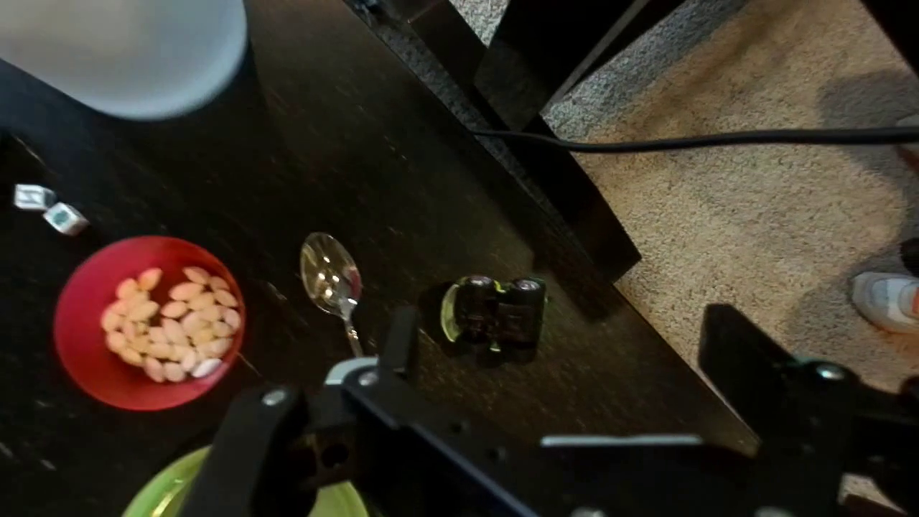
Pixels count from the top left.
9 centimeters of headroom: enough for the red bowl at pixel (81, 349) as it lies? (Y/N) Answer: Y
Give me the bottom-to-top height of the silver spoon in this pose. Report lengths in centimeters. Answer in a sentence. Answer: I'd say 2.3 centimeters.
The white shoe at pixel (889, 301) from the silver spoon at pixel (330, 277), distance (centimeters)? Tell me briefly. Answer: approx 98.7 centimeters
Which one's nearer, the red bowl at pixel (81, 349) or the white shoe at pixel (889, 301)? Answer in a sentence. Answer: The nearer one is the red bowl.
